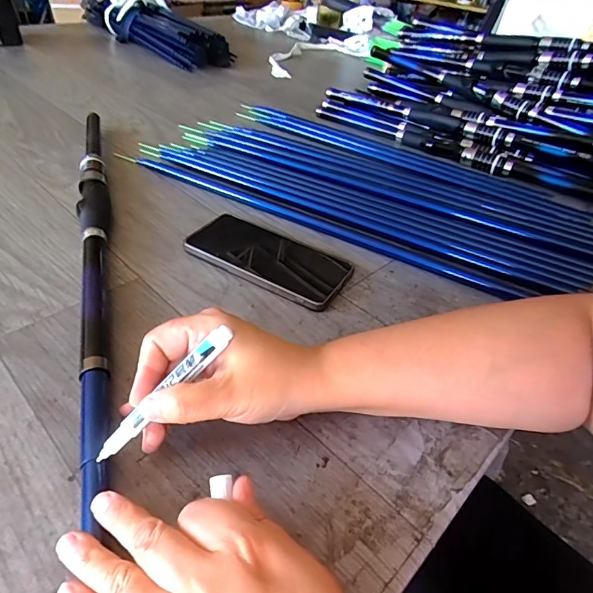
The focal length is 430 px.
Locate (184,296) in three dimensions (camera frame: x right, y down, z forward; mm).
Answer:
(-100, 0, 382)

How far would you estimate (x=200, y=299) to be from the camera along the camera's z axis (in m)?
0.381

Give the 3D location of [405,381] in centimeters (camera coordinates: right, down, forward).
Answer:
(6.9, 5.4, 27.0)

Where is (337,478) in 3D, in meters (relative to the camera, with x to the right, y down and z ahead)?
(0.026, 0.113, 0.266)

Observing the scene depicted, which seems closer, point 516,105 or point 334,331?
point 334,331

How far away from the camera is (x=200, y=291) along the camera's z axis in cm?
38.9

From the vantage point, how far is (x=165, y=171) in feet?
1.832

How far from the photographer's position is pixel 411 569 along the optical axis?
231mm

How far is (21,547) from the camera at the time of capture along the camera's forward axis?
0.737 feet

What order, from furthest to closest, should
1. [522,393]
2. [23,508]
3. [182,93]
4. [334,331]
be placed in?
1. [182,93]
2. [334,331]
3. [522,393]
4. [23,508]

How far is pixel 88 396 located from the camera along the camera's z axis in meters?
0.278

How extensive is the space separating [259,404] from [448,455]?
0.135 meters

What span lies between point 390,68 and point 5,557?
90.6 cm

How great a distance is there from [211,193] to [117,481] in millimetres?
357

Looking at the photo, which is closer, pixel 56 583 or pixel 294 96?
pixel 56 583

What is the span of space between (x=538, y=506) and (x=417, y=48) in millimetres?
1108

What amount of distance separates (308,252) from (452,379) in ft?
0.725

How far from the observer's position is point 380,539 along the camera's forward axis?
241 millimetres

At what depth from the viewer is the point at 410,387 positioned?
0.883 ft

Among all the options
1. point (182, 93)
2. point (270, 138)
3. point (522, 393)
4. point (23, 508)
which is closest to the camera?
point (23, 508)

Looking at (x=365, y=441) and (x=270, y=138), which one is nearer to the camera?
(x=365, y=441)

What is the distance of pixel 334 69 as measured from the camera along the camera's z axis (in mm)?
1184

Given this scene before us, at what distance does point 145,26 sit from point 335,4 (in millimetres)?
648
